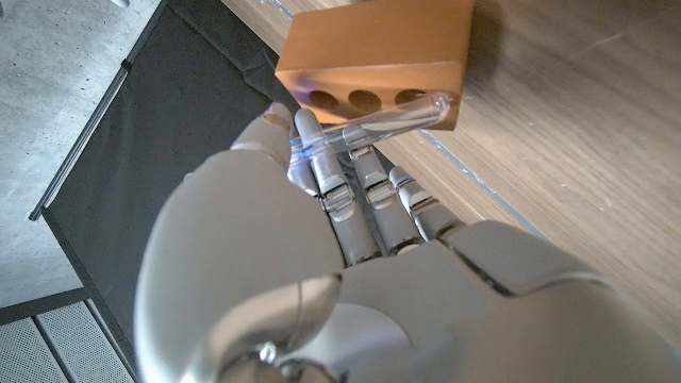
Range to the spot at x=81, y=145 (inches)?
Somewhere near 31.1 inches.
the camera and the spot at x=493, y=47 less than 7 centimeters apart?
no
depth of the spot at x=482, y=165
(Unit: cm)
Roughly 22.0 centimeters.
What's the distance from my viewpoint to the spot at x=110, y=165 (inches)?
Its depth is about 29.4 inches.
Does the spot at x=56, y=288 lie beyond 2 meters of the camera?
no
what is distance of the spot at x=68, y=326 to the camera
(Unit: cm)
Depth: 113.8 centimeters.
